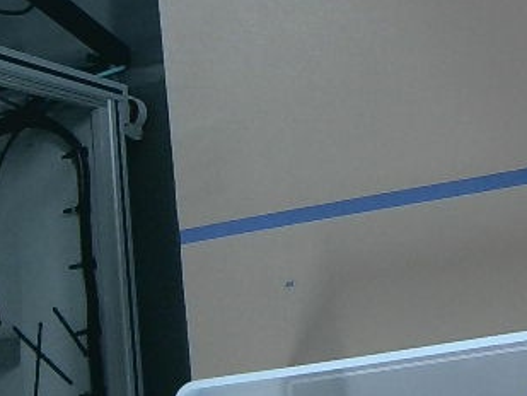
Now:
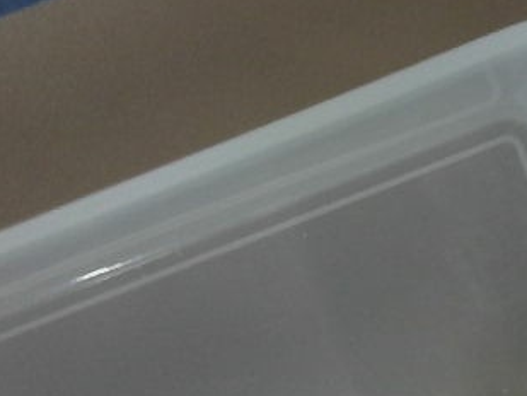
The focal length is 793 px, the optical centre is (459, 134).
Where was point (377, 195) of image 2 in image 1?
out of view
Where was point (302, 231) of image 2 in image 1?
out of view
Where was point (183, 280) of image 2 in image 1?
out of view
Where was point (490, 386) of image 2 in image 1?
out of view
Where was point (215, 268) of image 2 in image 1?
out of view
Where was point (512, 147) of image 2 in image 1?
out of view
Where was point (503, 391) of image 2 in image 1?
out of view
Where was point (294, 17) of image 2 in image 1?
out of view
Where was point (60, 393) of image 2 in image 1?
out of view
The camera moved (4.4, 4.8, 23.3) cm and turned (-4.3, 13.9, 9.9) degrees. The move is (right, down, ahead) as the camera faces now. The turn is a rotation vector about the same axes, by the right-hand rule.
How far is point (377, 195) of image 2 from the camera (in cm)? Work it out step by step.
Match in image 1: out of view, so can't triangulate
Depth by eye ≈ 25.6 cm
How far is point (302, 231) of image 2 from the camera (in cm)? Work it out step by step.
Match in image 1: out of view, so can't triangulate
Depth by eye ≈ 25.6 cm
